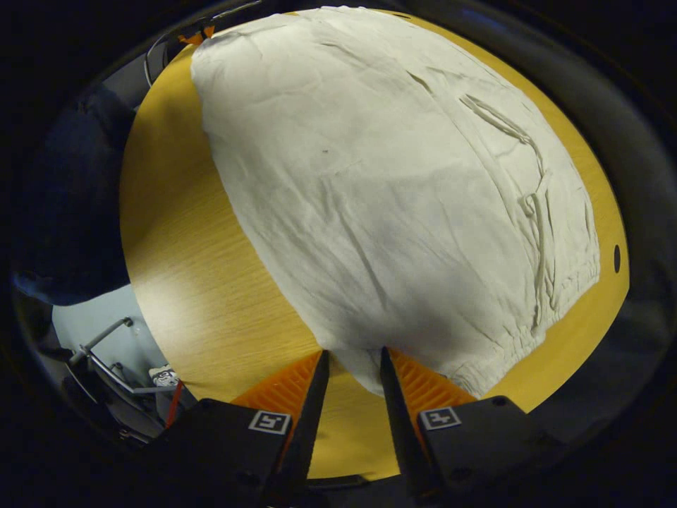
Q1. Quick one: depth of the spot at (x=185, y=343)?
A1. Approx. 5.3 inches

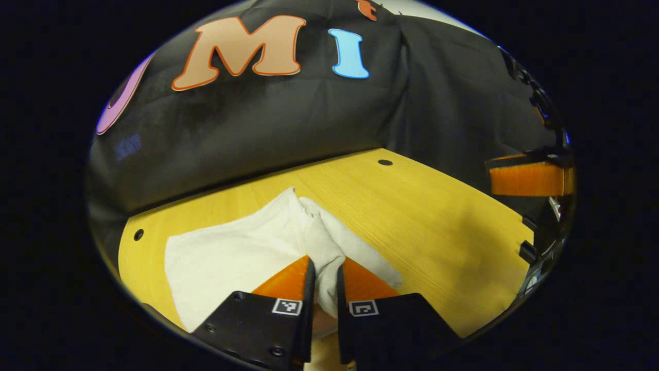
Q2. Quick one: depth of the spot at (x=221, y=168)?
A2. Approx. 14.3 inches

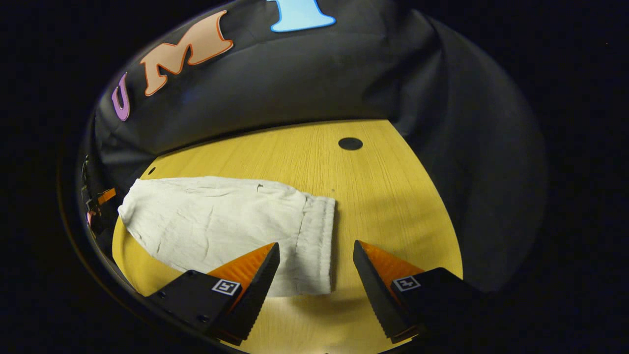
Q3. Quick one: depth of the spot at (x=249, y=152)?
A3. Approx. 14.5 inches

